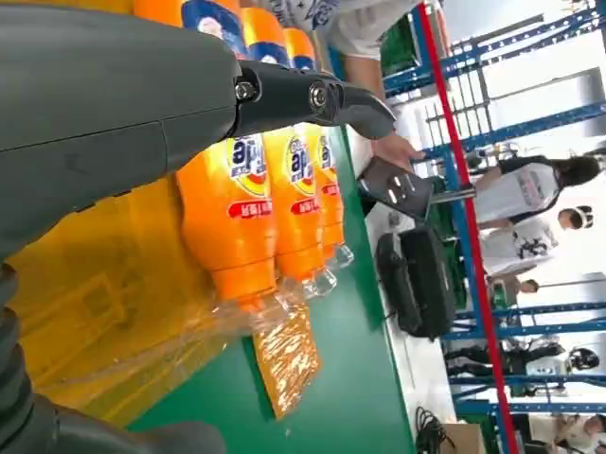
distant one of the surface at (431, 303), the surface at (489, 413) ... surface at (489, 413)
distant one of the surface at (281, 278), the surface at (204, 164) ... surface at (281, 278)
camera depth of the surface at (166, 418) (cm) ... 28.5
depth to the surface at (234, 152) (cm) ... 30.4
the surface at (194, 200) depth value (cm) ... 29.8
